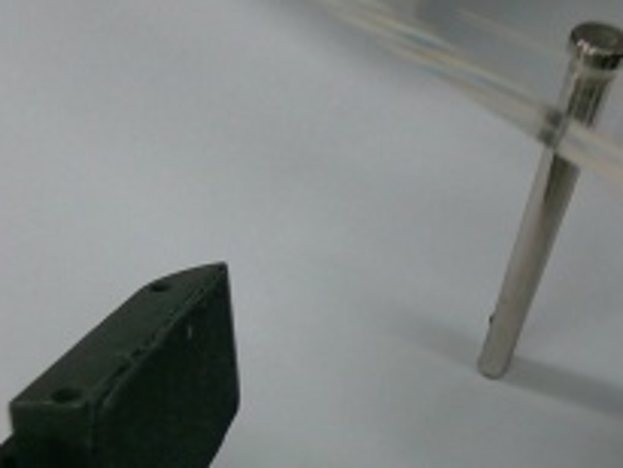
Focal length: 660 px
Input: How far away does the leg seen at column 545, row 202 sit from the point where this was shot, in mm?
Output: The depth is 91 millimeters.
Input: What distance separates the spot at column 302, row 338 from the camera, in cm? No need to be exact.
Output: Estimated at 14 centimeters.
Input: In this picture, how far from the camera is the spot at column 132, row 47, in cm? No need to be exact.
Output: It's roughly 20 centimeters from the lens.
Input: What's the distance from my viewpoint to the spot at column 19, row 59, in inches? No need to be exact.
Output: Maybe 8 inches.
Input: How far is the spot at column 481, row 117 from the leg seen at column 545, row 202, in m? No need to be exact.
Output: 0.07 meters or so.
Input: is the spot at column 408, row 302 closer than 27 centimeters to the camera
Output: yes
